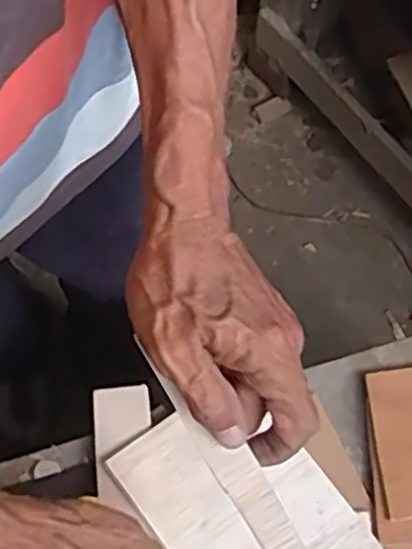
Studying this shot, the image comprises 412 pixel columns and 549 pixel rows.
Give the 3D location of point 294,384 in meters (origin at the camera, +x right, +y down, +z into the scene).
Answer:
(0.041, 0.051, 0.338)

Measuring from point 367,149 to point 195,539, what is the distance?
2.626 feet

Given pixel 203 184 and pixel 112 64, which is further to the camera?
pixel 112 64

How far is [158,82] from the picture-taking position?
1.115 feet

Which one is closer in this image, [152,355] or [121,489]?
[152,355]

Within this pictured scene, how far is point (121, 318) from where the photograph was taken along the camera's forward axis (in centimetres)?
114.3

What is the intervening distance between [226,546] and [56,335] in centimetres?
67.1

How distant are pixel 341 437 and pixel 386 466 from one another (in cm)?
4.0

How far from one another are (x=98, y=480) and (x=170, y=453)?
5.6 centimetres

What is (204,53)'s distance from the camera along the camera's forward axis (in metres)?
0.339

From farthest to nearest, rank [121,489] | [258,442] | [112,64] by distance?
[121,489], [112,64], [258,442]

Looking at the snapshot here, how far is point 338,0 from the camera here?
4.488 feet

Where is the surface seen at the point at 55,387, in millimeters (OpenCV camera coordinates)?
(-231, 173, 1129)

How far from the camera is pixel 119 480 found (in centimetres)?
53.8

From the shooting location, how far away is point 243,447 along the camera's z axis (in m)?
0.361

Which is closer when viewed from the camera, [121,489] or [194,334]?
[194,334]

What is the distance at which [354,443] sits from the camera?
22.33 inches

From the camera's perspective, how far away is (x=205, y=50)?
1.112 feet

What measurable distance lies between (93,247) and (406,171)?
2.034ft

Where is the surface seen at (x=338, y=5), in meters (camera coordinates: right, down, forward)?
(0.241, -0.490, 1.369)

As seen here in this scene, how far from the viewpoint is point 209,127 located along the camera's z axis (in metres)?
0.343

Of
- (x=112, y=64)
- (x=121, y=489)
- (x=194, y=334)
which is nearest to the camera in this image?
(x=194, y=334)

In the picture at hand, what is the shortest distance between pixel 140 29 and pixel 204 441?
0.197 metres
